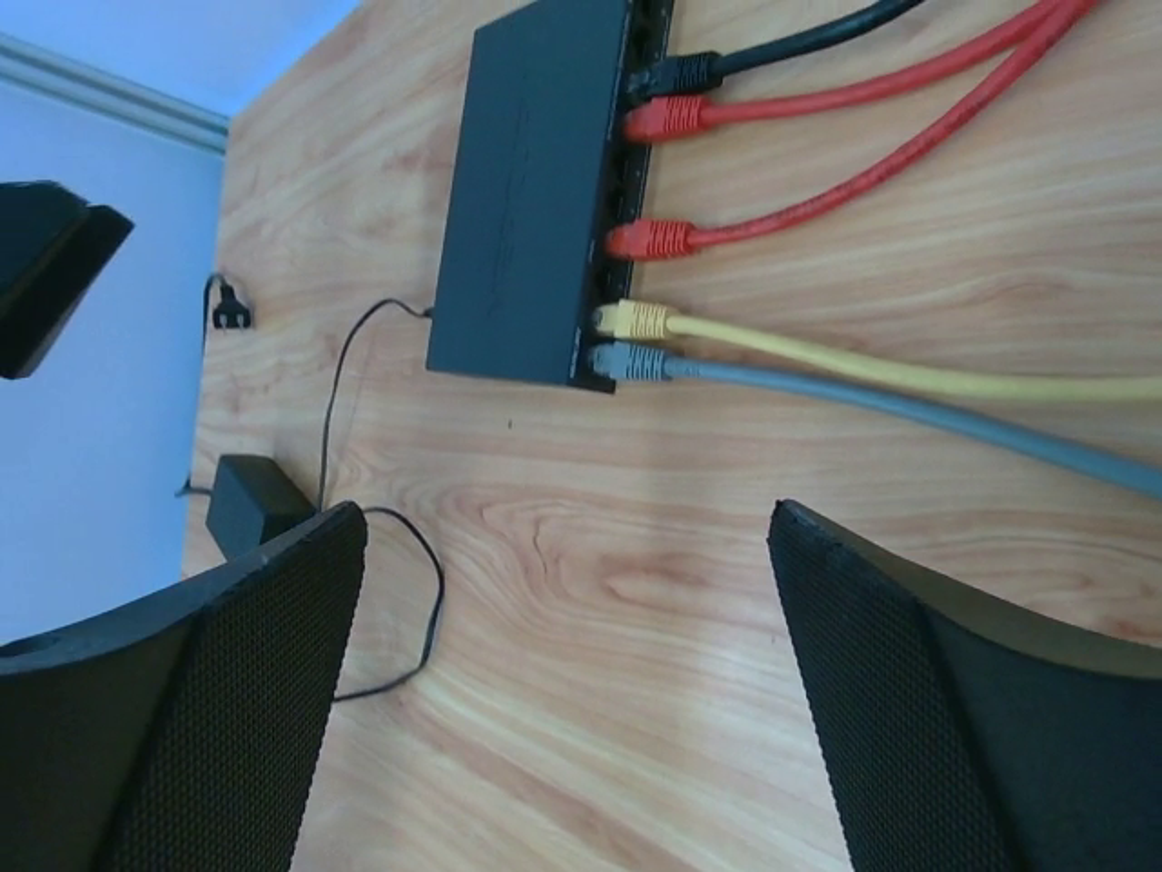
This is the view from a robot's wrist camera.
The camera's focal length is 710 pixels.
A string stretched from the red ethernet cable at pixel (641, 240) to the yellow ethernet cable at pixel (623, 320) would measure 0.03 m.
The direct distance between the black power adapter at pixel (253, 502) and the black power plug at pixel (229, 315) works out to 0.20 m.
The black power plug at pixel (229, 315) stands 0.02 m high.
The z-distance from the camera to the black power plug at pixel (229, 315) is 0.57 m.
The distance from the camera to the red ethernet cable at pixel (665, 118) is 0.24 m.
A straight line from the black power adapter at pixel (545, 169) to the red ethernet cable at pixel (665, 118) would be 0.05 m long.
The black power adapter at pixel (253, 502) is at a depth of 0.44 m.
